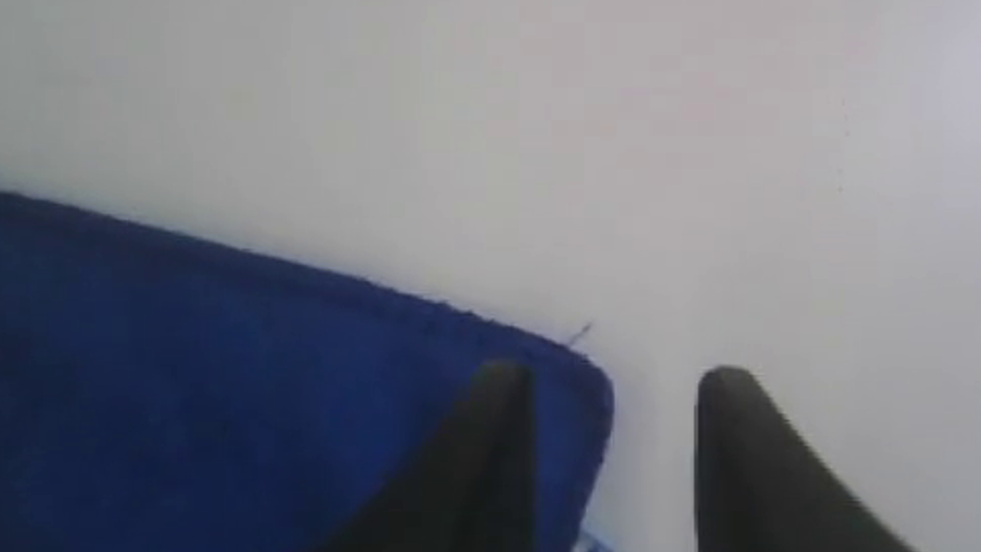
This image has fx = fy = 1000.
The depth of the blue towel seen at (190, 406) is 0.169 m.
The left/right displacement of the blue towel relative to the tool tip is 0.070 m left.
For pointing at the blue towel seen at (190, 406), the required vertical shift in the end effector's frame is down.
